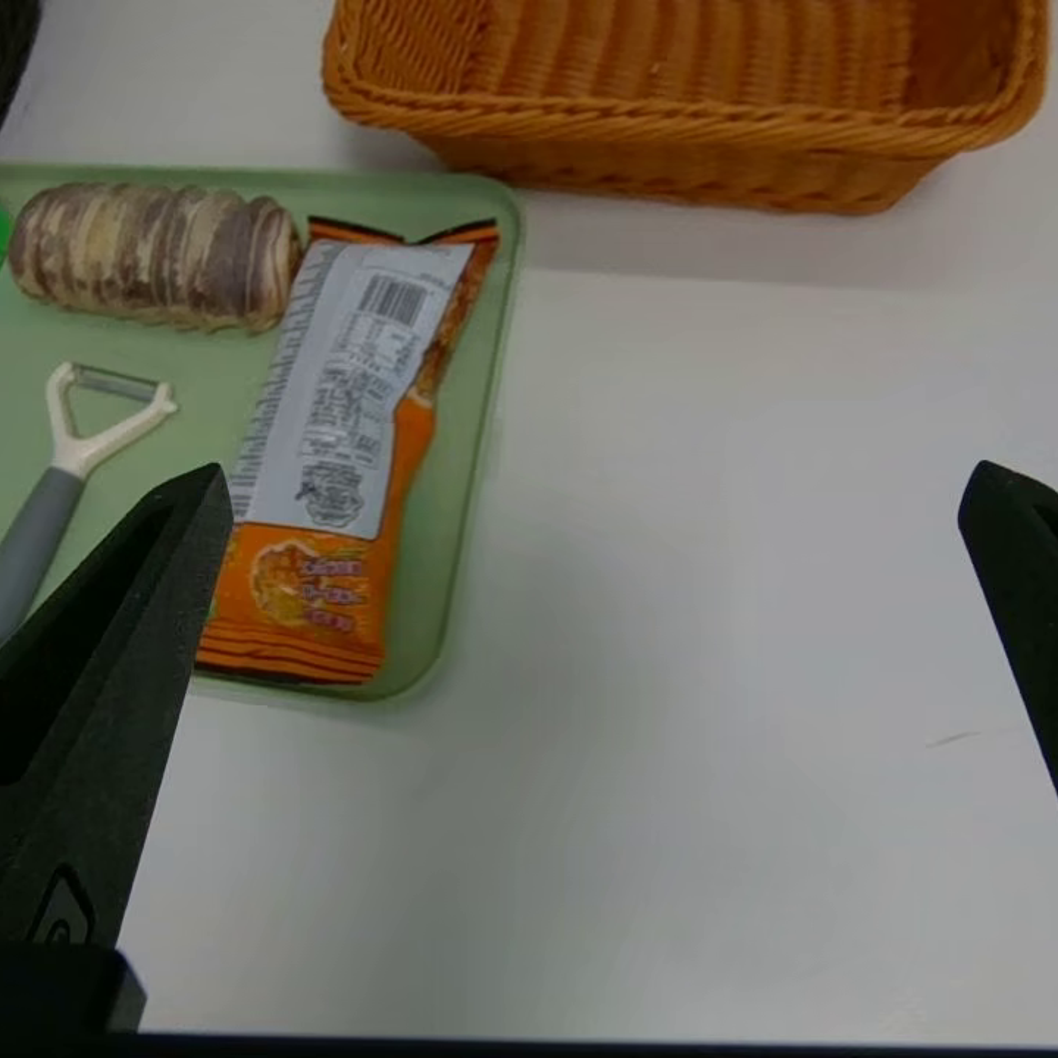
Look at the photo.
[request] If the robot shifts sideways to the camera's right, does it go away from or toward the white Y-peeler?
[reply] away from
[request] To keep the white Y-peeler in the shot while discarding one half, right or left, which half goes?
[reply] right
